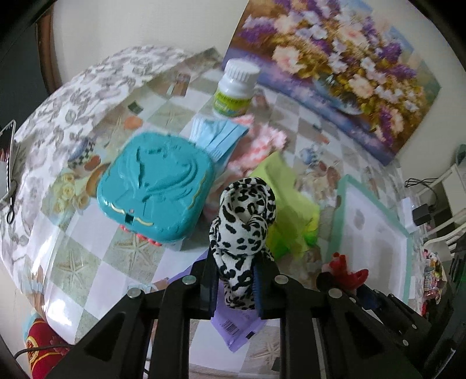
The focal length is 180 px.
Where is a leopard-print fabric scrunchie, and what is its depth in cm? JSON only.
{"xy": [243, 230], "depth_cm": 8.8}
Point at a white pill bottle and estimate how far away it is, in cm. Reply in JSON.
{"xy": [236, 87], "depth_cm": 22.3}
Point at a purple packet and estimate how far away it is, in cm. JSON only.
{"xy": [236, 326], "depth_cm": 14.1}
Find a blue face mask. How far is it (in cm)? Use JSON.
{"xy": [218, 137], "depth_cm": 21.2}
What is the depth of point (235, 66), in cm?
20.0
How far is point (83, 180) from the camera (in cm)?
16.9
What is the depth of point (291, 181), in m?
0.231
